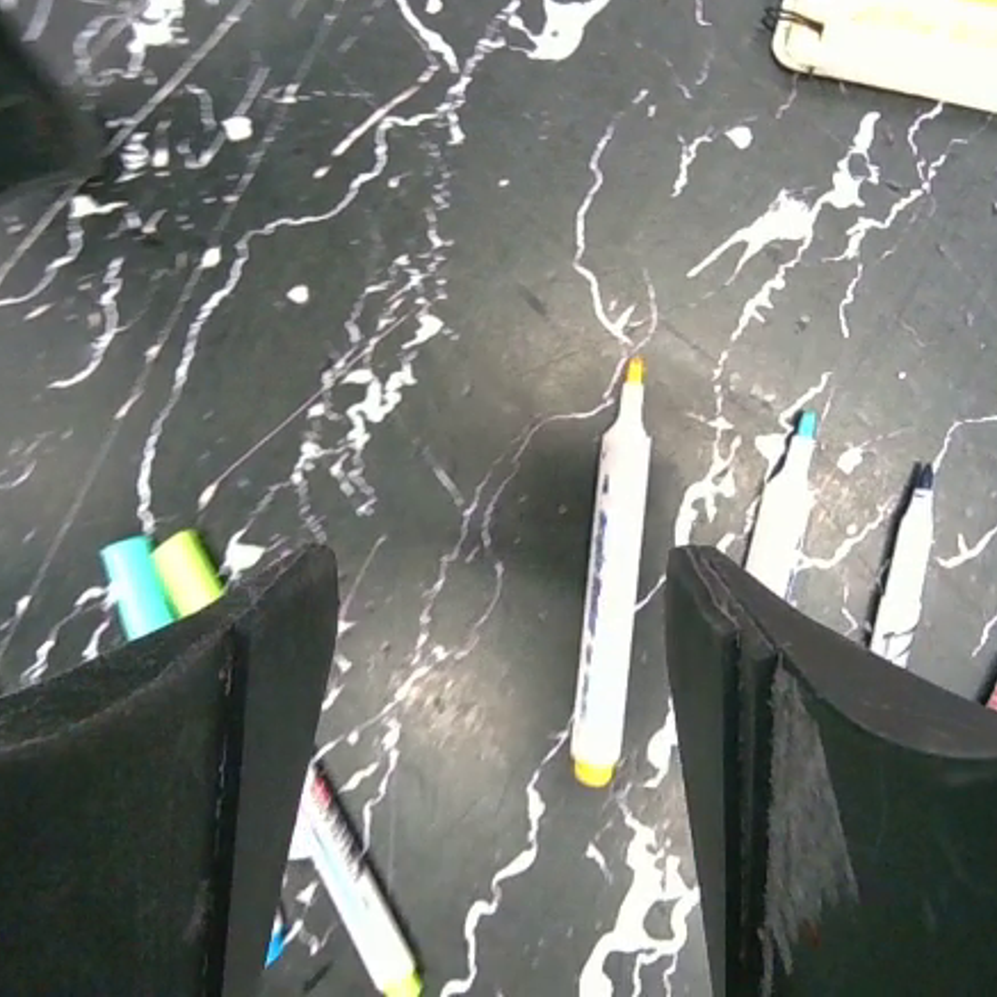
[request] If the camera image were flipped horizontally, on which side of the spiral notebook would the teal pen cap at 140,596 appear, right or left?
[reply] Right
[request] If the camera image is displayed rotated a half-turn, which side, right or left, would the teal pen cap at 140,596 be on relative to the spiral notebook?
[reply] Right
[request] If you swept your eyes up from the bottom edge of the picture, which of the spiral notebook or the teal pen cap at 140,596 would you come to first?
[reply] The teal pen cap
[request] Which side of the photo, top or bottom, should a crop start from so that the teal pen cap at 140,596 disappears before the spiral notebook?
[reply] Bottom
